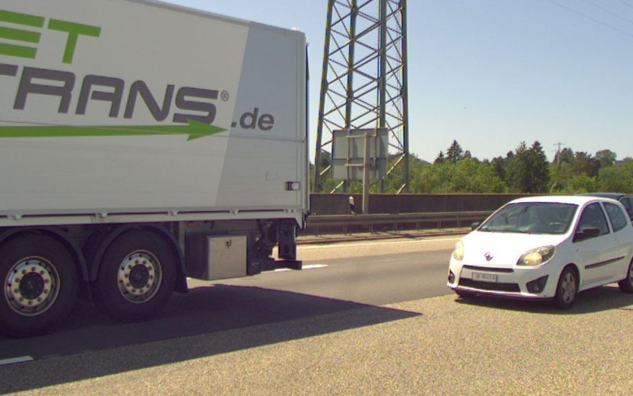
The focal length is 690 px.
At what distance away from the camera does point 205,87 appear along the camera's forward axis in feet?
27.6

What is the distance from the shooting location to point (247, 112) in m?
8.92

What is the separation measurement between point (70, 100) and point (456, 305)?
5.60m

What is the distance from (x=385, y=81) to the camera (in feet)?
192

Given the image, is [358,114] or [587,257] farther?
[358,114]

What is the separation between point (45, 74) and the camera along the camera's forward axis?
6881 millimetres

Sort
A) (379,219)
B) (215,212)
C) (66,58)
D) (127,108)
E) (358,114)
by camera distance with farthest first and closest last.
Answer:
(358,114) → (379,219) → (215,212) → (127,108) → (66,58)

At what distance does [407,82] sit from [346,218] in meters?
43.1

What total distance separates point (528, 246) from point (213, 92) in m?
4.57

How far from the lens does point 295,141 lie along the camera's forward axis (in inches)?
376

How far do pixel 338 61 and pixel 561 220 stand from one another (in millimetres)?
51306

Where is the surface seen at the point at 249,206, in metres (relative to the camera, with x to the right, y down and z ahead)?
(-0.88, 0.11, 8.93)

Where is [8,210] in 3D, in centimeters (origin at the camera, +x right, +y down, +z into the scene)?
(-306, 12, 661)

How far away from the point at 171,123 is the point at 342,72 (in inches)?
2086

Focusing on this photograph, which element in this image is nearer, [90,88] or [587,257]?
[90,88]

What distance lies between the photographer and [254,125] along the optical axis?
9.00 meters

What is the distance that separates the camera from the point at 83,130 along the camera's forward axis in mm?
7188

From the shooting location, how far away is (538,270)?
9.26 meters

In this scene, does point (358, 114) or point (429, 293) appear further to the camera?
point (358, 114)

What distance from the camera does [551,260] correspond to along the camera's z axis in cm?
934

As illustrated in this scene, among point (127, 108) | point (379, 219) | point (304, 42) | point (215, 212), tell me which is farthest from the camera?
point (379, 219)

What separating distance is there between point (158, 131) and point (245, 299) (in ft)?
9.13

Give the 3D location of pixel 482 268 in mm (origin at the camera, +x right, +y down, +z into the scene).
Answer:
(2216, 923, 9656)
